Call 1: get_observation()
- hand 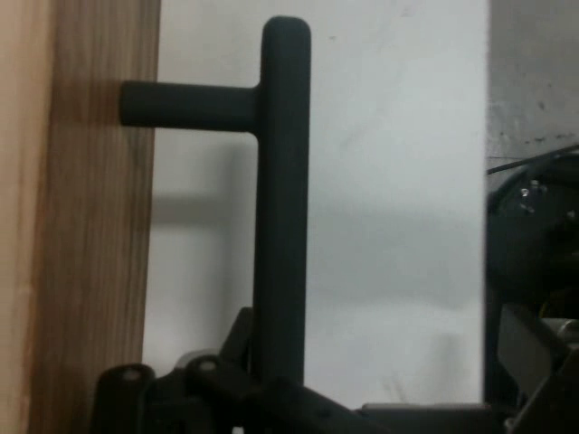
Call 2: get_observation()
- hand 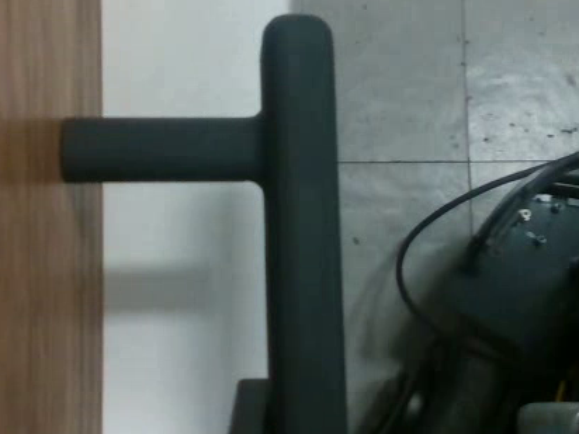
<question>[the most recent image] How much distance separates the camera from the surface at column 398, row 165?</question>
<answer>795 mm</answer>
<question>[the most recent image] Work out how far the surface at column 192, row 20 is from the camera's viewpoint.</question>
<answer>750 mm</answer>
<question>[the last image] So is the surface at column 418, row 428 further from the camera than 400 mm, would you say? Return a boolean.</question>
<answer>True</answer>
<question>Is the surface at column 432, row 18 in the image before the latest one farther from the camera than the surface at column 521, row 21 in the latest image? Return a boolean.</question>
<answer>False</answer>
